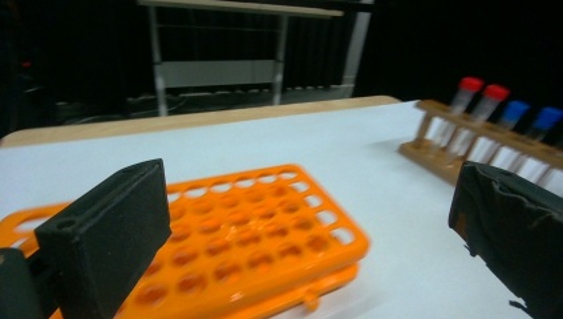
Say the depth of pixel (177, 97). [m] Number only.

2.15

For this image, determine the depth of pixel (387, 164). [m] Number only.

0.42

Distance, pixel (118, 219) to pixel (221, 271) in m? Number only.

0.14

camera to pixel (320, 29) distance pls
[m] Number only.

2.41

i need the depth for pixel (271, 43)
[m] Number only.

2.17

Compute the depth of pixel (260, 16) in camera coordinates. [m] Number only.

2.01

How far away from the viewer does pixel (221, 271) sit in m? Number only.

0.19

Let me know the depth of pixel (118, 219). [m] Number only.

0.07

